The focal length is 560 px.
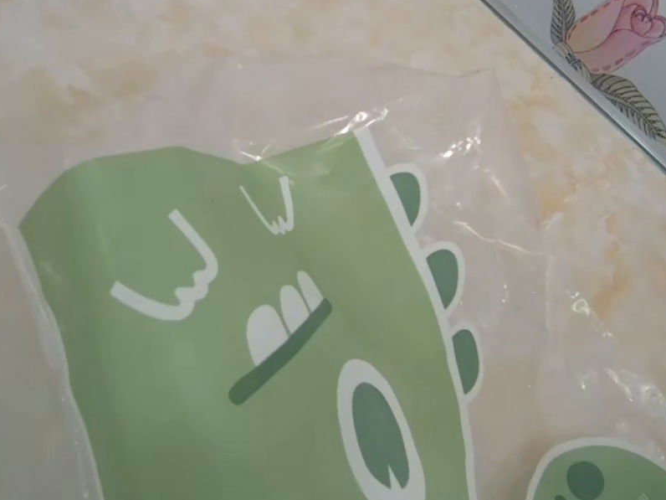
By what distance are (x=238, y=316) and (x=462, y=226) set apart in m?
0.180

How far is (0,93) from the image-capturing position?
0.253 meters

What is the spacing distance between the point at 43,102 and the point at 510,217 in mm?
240

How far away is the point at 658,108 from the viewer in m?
0.436

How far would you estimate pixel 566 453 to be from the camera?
24.7cm

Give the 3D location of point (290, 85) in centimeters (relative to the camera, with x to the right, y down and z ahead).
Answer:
(-2.4, -8.4, 30.8)

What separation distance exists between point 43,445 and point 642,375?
10.45 inches

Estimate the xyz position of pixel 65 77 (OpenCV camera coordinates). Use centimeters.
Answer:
(-13.1, -7.9, 26.8)

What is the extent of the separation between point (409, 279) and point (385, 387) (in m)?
0.039

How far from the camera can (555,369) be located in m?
0.267

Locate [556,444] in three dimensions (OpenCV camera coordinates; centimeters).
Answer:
(9.5, 7.9, 24.9)

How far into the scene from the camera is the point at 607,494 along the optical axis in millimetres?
244

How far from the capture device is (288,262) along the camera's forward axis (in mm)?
166

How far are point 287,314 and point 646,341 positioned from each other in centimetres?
22.0

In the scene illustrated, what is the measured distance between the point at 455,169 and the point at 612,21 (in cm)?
21.6

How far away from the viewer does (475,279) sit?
28.0cm

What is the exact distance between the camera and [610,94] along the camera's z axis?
1.497 feet

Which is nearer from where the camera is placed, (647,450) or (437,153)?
(647,450)

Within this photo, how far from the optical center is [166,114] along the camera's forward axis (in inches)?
10.81
